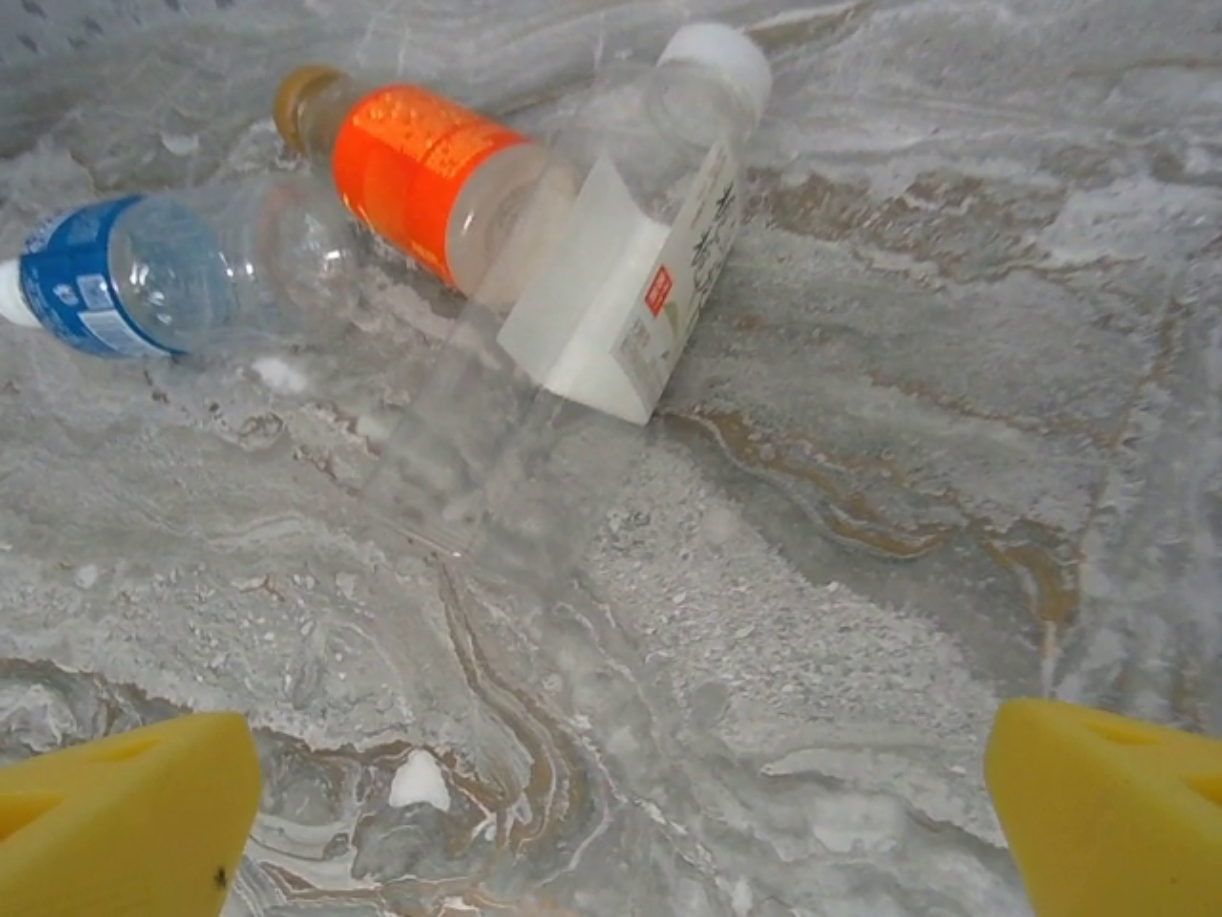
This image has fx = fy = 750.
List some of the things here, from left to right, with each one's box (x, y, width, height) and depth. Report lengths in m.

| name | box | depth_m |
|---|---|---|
| clear plastic bottle | [0, 176, 359, 181] | 0.269 |
| plastic bottle with orange label | [275, 65, 302, 239] | 0.242 |
| clear plastic bottle | [367, 23, 404, 560] | 0.273 |

